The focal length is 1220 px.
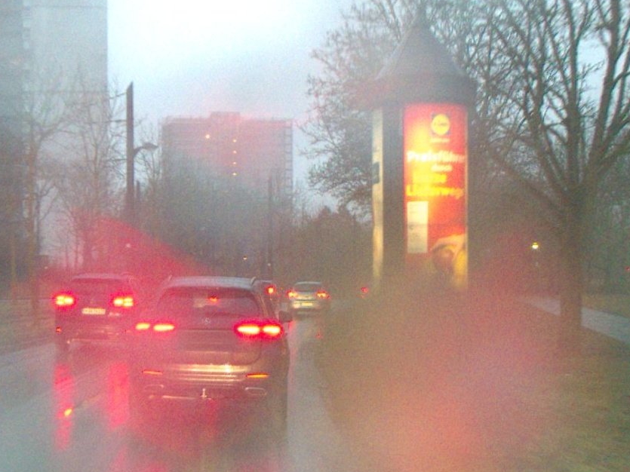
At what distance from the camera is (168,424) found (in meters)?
12.9

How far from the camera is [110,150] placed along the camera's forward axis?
4132 centimetres

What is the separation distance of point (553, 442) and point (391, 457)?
148 centimetres

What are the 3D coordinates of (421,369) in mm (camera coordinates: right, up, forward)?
(1572, -1888, 18367)

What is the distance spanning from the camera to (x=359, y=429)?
528 inches

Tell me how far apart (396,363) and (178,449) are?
6.19 m

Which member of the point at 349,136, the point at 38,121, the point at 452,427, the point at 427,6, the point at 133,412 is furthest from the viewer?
the point at 38,121

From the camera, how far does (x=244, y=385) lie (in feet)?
42.8

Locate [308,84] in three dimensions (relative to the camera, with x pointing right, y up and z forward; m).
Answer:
(-0.18, 4.03, 34.25)

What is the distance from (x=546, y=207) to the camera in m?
23.4

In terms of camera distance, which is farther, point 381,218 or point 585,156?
point 585,156

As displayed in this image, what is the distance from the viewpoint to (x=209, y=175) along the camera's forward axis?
13192mm

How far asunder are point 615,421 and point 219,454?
4036 millimetres

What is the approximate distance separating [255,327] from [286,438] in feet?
3.87

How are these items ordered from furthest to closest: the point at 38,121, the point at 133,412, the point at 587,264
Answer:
the point at 38,121 > the point at 587,264 > the point at 133,412

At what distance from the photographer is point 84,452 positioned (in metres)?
12.8

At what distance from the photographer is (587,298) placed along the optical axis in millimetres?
23417

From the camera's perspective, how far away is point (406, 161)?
18.5 m

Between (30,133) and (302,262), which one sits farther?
(30,133)

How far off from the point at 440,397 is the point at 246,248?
11.2 ft

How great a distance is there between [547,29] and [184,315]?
1087 cm

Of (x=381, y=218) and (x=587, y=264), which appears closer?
(x=381, y=218)

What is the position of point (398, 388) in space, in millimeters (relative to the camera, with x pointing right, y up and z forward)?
(1091, -1922, 16238)
